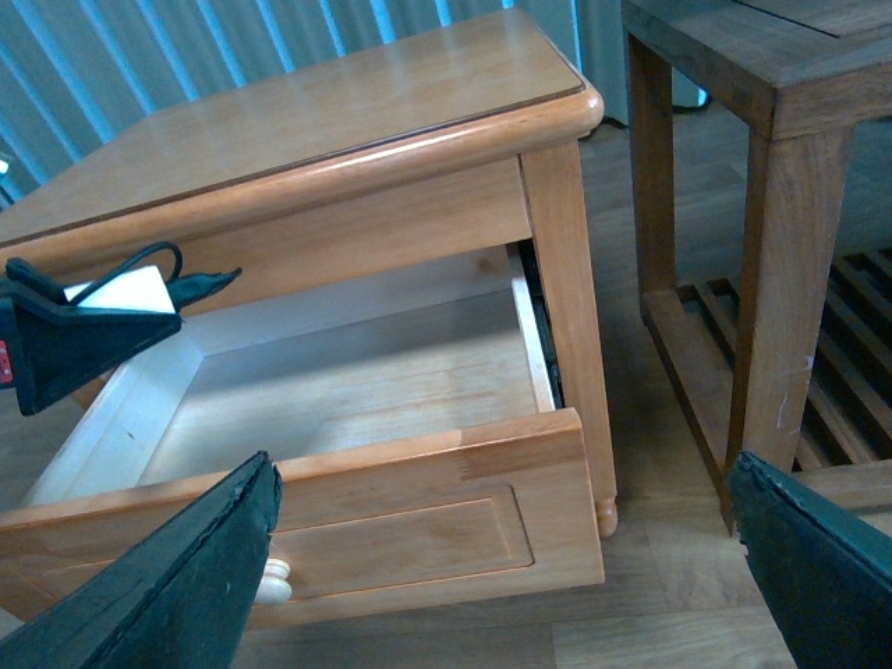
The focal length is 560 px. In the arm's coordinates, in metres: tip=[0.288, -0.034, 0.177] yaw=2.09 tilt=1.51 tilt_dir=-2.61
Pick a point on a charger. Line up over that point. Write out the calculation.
Charger: pixel (133, 290)
Spot straight below the gripper: below the picture
Error right in the picture ≈ -0.176 m
Error up in the picture ≈ 0.174 m
Picture right, in the arm's axes = (cos(yaw), sin(yaw)) = (cos(2.09), sin(2.09)) = (-0.496, 0.868)
Picture up, in the arm's axes = (-sin(yaw), cos(yaw)) = (-0.868, -0.496)
Move = error right × picture right + error up × picture up = -0.176 × (-0.496, 0.868) + 0.174 × (-0.868, -0.496) = (-0.064, -0.239) m
Target = tip + move = (0.288, -0.034) + (-0.064, -0.239) = (0.224, -0.273) m
Length of the move = √((-0.064)² + (-0.239)²) = 0.247 m
Lined up before the move (within 0.02 m)? 0.247 ≥ 0.02, so no
